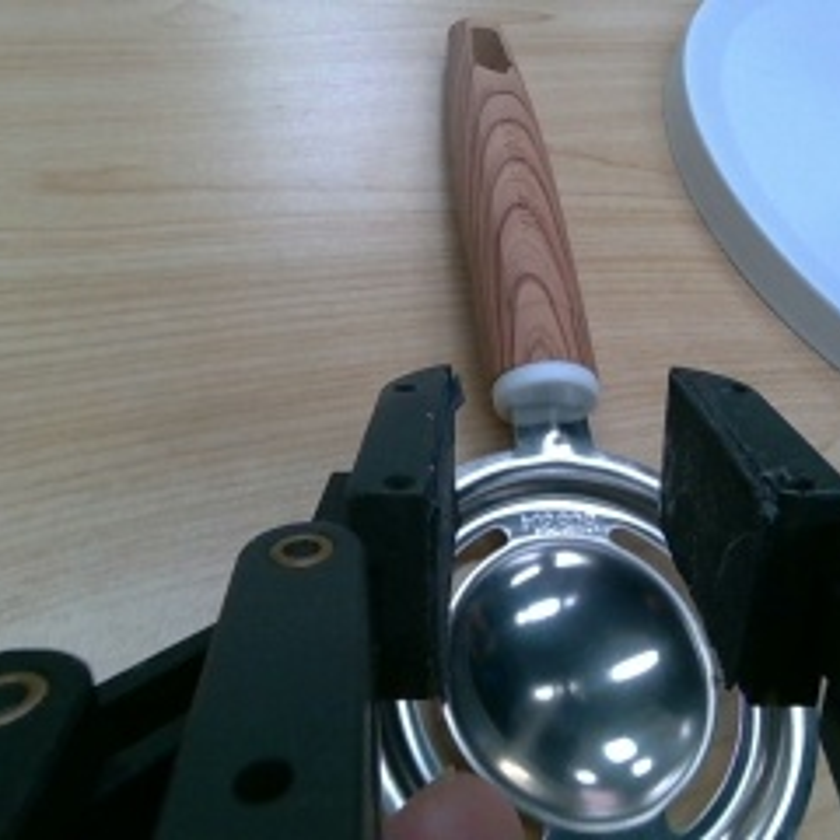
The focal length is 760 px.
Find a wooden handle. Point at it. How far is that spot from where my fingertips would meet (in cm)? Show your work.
Where the fingertips would meet: at (554, 433), depth ≈ 11.2 cm
Wooden handle: at (519, 260), depth ≈ 14.7 cm
Ahead = object depth - fingertip depth = 14.7 - 11.2 = 3.5 cm
Right of the fingertips ≈ -0.3 cm
Down from the fingertips ≈ -3.3 cm
Total distance = √(ahead² + right² + down²) = √(3.5² + (-0.3)² + (-3.3)²) = 4.8 cm
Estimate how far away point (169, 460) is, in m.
0.132
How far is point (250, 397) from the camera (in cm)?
14.1
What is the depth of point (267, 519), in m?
0.130
